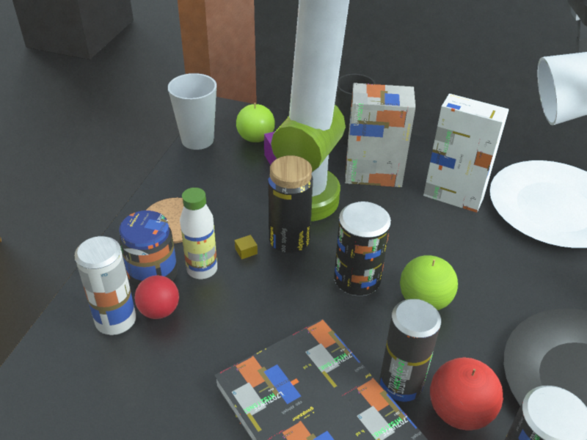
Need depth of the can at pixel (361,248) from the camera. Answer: The depth is 83.3 cm.
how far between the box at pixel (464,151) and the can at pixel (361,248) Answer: About 25.8 cm apart.
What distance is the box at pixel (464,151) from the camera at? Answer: Depth: 97.2 cm.
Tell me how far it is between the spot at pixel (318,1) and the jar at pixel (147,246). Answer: Somewhere around 37.2 cm.
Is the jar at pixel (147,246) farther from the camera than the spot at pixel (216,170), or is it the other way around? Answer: The farther one is the spot at pixel (216,170).
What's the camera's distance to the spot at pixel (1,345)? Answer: Roughly 185.8 cm from the viewpoint.
